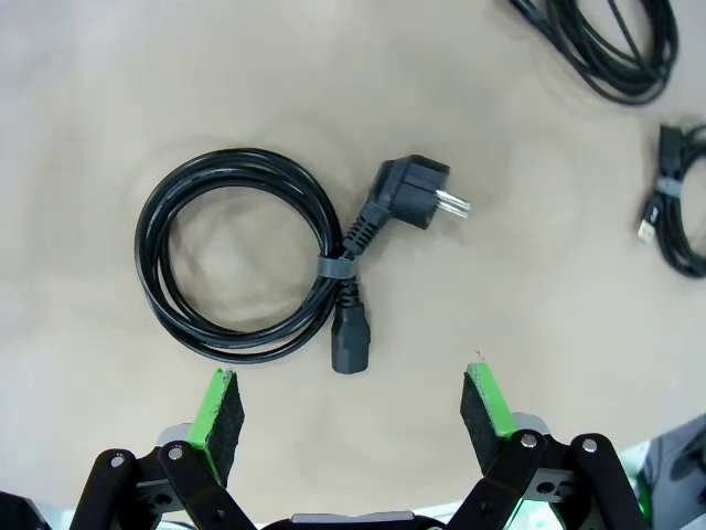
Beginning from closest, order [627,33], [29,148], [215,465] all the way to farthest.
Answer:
[215,465], [627,33], [29,148]

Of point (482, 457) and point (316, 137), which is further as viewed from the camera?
point (316, 137)

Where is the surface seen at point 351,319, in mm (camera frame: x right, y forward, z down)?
(0, 228, 27)

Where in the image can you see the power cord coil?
(149, 250)

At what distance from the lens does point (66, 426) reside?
26.7 cm

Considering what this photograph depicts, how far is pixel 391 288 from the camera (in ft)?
0.804

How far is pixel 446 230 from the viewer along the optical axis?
9.33 inches

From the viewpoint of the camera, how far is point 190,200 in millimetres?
217

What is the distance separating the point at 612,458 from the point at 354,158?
0.195 meters

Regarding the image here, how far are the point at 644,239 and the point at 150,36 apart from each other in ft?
1.182

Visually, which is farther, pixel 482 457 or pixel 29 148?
pixel 29 148

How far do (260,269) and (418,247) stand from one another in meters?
0.096

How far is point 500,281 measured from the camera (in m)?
0.247

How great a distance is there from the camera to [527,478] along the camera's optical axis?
8.3 cm

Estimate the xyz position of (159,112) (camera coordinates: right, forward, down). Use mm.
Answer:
(-117, 210, -98)

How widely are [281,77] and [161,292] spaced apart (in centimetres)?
14.3

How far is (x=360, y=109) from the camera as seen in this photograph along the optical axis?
8.52 inches

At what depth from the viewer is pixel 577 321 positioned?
0.258 metres
